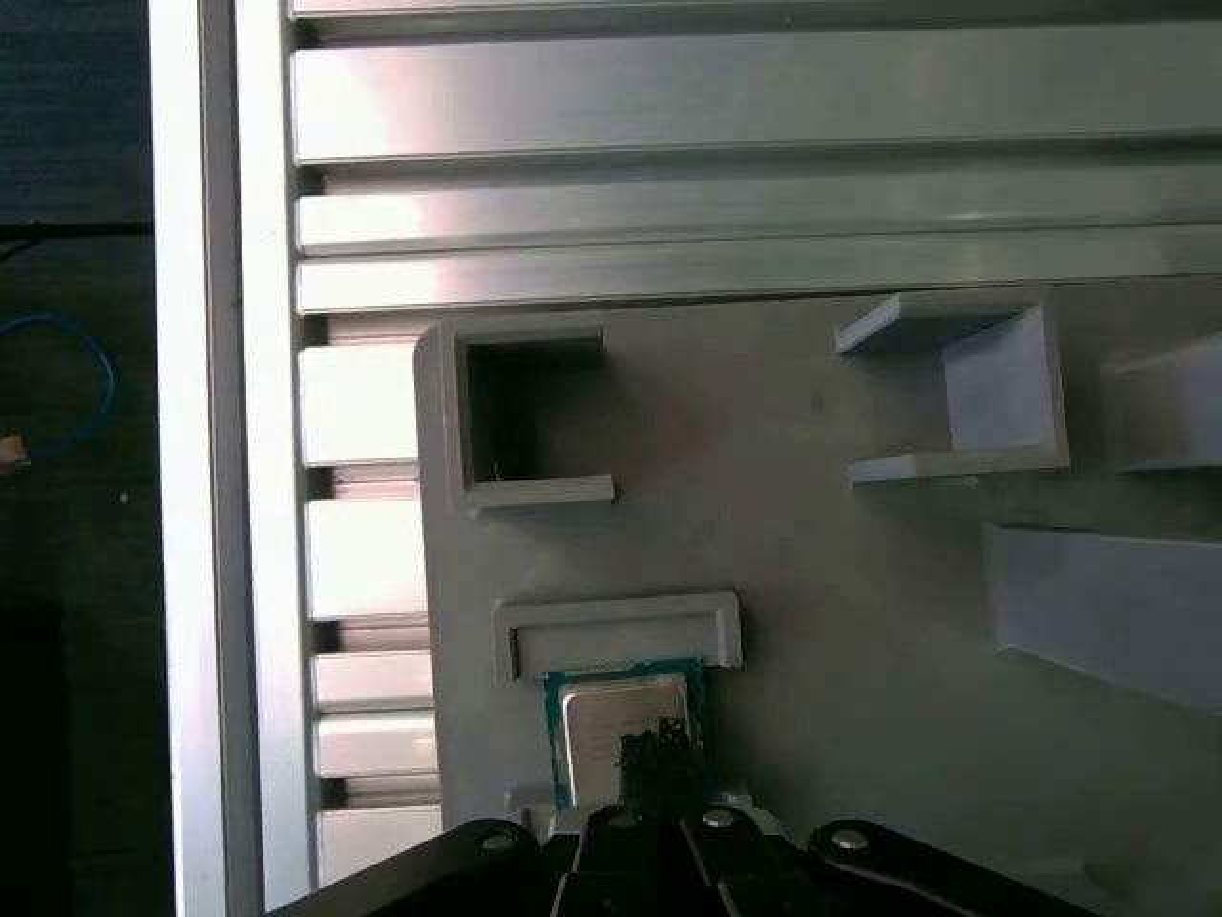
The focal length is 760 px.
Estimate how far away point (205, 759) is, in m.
0.19
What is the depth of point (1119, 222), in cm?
20.4
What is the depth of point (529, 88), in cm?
20.0
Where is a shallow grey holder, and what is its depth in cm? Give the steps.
Position in the image: (990, 339)
Edge pixels: (943, 294), (959, 474)
Size in pixels = √((959 − 943)² + (474 − 294)²) = 181 px
Real size ≈ 3.8 cm
Depth = focal length × real size / size in pixels = 760 × 3.8 / 181 = 16.0 cm
